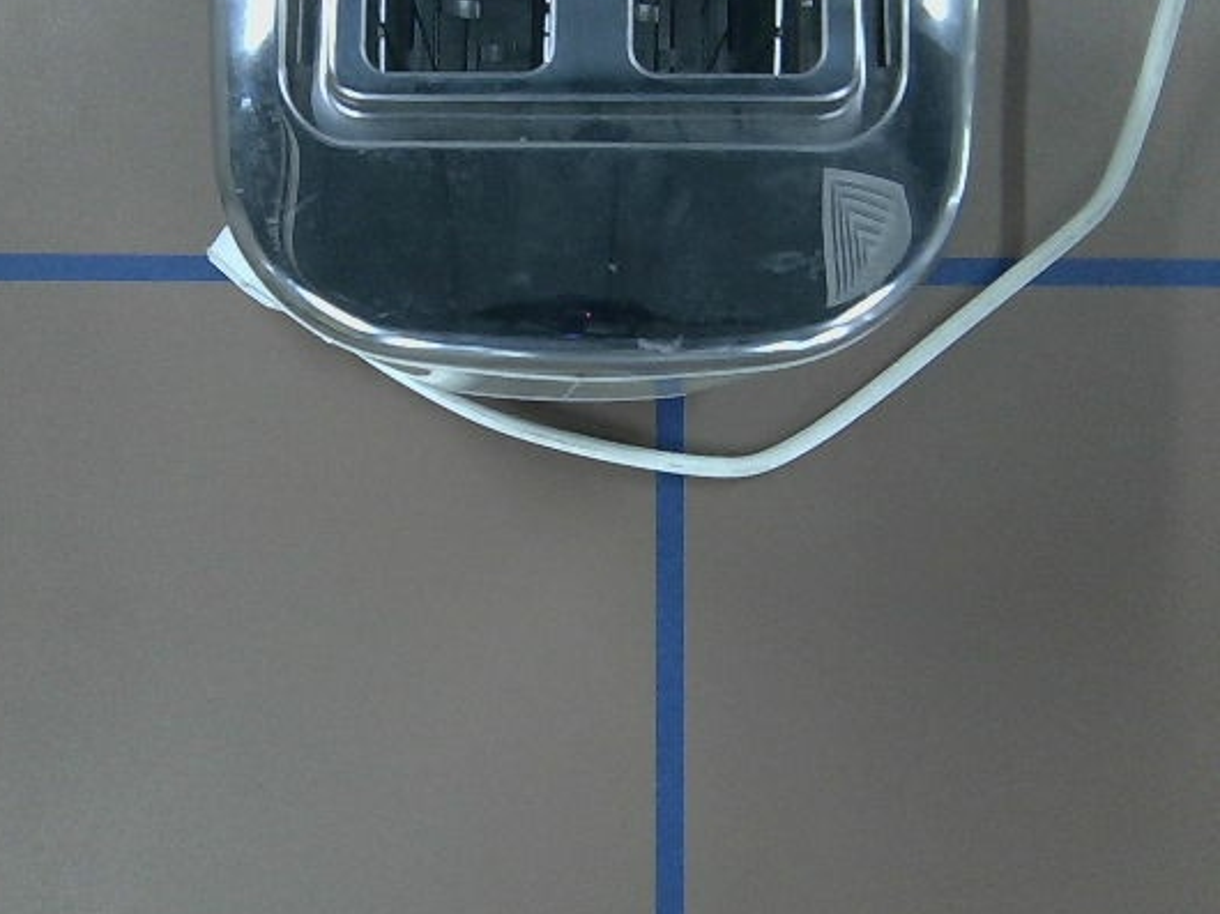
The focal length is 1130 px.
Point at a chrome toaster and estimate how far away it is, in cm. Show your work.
Position in the image: (599, 72)
Edges: (217, 133), (972, 133)
Size in pixels = 972 - 217 = 755 px
True size ≈ 14.9 cm
Depth = focal length · true size / size in pixels = 1130 · 14.9 / 755 = 22.3 cm
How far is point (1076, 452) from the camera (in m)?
0.392
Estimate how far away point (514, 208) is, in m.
0.217
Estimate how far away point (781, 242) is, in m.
0.216
